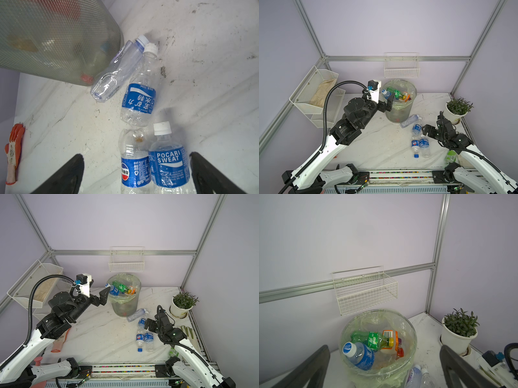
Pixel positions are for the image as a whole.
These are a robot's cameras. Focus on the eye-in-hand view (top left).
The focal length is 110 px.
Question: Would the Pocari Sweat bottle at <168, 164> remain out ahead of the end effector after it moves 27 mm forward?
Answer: Yes

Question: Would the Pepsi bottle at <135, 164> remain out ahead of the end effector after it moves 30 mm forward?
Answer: Yes

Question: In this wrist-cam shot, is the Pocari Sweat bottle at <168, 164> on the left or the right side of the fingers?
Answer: My answer: right.

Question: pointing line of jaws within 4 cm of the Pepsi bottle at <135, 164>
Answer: No

